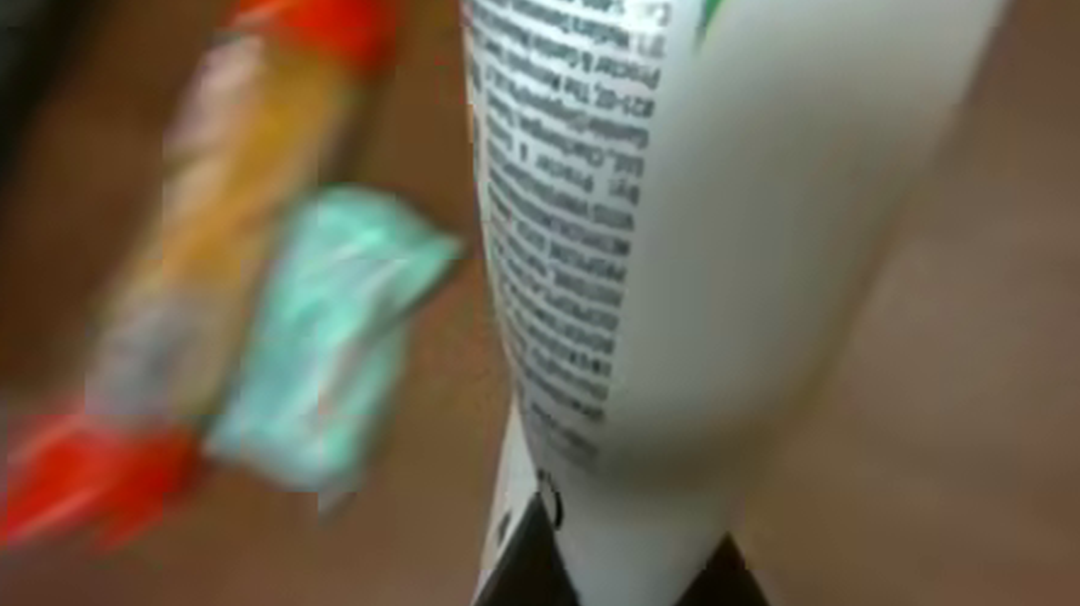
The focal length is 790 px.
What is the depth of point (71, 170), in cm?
44.2
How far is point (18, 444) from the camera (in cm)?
41.5
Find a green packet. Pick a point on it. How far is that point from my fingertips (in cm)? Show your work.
Where the fingertips would meet: at (620, 515), depth ≈ 9.5 cm
Green packet: at (367, 258), depth ≈ 35.4 cm
Forward = object depth − fingertip depth = 35.4 − 9.5 = 25.9 cm
Right of the fingertips ≈ -11.4 cm
Down from the fingertips ≈ -2.1 cm
Straight-line distance = √(forward² + right² + down²) = √(25.9² + (-11.4)² + (-2.1)²) = 28.4 cm
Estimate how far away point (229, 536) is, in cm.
37.7
